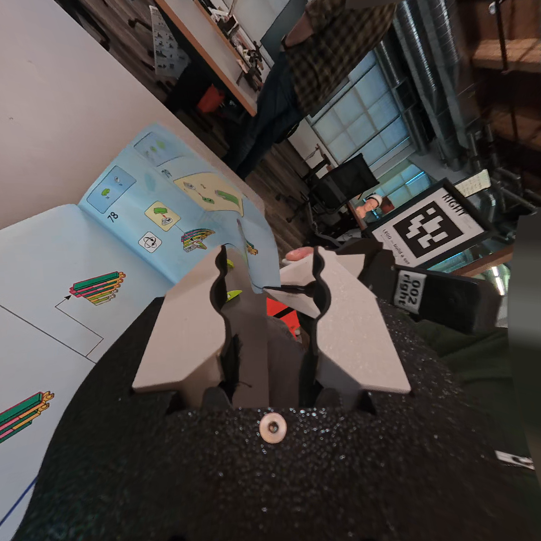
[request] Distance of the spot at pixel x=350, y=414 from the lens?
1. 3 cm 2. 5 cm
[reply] 2
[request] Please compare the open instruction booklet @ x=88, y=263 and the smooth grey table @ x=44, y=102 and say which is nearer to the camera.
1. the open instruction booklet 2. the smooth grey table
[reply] 1
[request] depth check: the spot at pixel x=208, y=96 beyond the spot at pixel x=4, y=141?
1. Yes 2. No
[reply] 1
